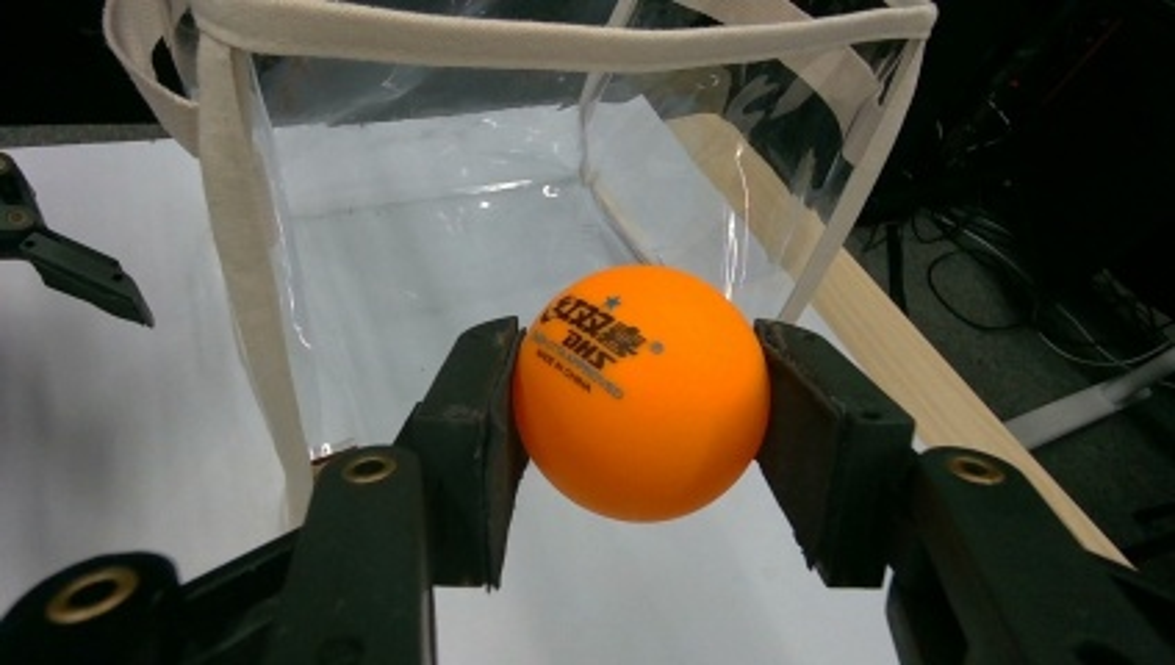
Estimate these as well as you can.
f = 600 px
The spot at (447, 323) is 0.0cm above the table.
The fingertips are 19.0cm off the table.
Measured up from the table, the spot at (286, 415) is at 10.5cm.
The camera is 27.9cm above the table.
